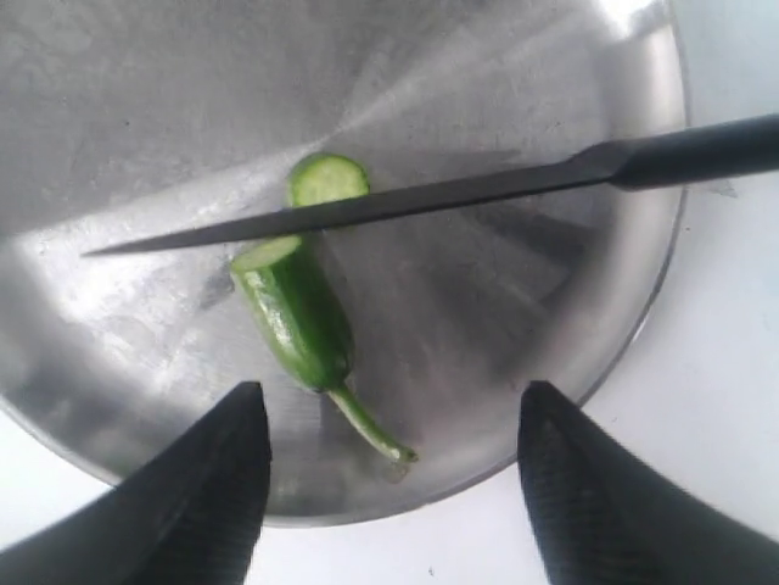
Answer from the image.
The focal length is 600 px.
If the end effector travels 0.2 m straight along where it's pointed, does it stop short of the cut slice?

no

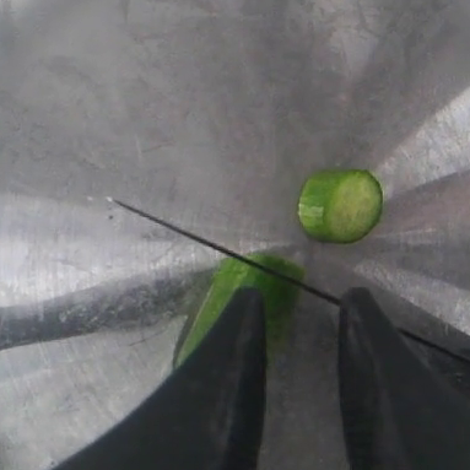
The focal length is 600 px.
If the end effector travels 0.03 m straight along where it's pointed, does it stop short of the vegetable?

yes

